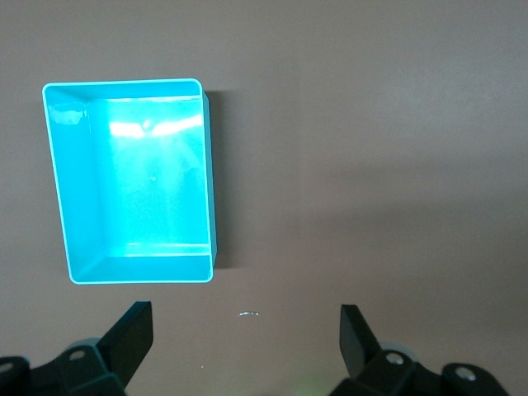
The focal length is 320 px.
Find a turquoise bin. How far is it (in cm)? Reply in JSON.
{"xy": [76, 189], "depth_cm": 54.4}
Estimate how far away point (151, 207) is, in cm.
61.0
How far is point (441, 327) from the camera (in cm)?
65.3
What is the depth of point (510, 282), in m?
0.634
